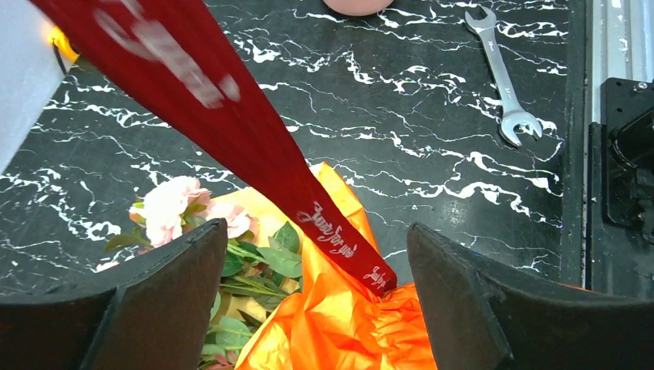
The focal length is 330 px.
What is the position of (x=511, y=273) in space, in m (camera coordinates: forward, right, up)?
(0.087, 0.050, -0.022)

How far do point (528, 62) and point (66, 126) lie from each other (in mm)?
650

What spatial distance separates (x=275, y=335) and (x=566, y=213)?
346 mm

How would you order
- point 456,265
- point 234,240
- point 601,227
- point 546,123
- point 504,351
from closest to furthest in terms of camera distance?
point 504,351 → point 456,265 → point 234,240 → point 601,227 → point 546,123

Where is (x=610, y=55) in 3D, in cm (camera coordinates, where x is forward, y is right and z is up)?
(44.8, 39.4, 18.1)

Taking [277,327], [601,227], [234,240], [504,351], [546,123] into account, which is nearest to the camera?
[504,351]

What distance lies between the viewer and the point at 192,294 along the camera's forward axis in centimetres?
11.0

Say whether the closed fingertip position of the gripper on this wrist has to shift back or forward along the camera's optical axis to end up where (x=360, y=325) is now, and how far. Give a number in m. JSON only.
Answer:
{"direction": "forward", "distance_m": 0.119}

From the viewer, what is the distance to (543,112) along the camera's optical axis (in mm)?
423

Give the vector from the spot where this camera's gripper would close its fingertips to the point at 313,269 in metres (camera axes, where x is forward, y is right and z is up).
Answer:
(0.132, -0.004, -0.051)

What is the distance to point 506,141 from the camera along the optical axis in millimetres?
410

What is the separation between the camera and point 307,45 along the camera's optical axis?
1.602ft

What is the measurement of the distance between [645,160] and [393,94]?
291 mm

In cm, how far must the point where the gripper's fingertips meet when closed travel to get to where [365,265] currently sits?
8.9

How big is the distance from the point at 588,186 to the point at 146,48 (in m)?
0.473

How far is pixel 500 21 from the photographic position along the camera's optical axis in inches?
18.88

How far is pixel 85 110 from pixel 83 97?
2.5cm

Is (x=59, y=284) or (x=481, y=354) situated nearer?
(x=481, y=354)

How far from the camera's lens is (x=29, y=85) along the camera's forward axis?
1.526 ft

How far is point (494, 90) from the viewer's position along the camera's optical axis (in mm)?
439

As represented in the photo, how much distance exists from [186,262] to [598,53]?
58.4 centimetres

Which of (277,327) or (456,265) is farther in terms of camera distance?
(277,327)

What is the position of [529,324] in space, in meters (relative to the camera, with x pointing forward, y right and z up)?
(0.063, 0.040, -0.026)

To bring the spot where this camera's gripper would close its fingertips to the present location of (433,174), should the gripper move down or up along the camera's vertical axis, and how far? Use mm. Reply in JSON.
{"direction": "up", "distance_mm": 34}

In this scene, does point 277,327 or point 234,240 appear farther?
point 234,240

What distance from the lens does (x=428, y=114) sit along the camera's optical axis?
17.06 inches

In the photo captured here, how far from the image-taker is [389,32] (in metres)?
0.485
